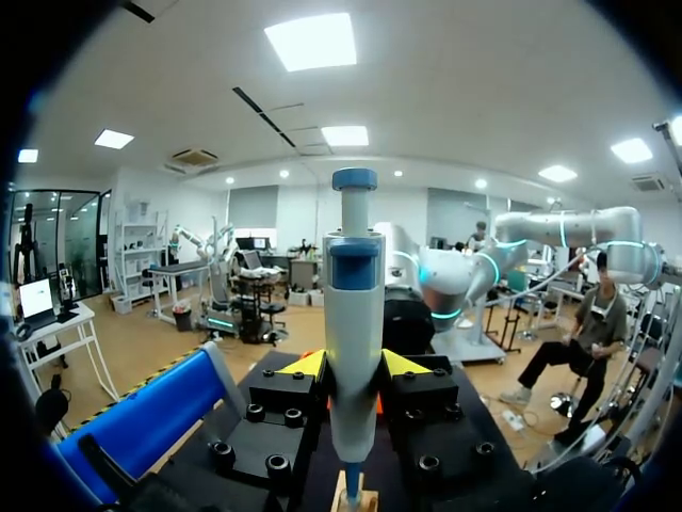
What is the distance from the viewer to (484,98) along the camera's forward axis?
143.8 cm

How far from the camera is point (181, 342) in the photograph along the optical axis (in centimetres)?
193.5

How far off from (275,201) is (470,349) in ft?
17.41

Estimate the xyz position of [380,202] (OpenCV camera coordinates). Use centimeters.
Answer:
(69.0, -153.8, 520.3)

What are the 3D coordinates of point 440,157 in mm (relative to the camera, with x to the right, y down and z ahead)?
(1503, -1858, 3310)

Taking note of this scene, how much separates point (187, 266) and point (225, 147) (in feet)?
6.33

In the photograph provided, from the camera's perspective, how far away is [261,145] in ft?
9.77

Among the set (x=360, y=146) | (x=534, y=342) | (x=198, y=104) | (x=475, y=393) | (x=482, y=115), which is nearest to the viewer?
(x=475, y=393)

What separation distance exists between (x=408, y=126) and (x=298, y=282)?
306.8 centimetres

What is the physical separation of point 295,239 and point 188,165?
3.13 m

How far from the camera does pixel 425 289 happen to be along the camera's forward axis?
388mm

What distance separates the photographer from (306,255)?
14.239ft

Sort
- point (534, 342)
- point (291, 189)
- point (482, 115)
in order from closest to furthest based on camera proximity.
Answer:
point (482, 115), point (534, 342), point (291, 189)

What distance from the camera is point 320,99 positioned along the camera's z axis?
186.3 centimetres

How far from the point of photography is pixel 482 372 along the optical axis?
1.75m

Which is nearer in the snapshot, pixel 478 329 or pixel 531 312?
pixel 478 329

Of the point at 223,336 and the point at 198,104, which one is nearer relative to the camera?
the point at 198,104

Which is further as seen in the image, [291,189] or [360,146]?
[291,189]

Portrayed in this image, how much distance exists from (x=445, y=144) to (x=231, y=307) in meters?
3.62

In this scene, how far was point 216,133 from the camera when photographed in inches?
90.12

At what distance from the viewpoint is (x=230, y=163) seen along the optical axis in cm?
358.5

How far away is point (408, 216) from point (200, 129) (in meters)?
4.61

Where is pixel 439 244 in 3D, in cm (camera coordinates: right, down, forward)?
(207.1, -52.3, 506.5)
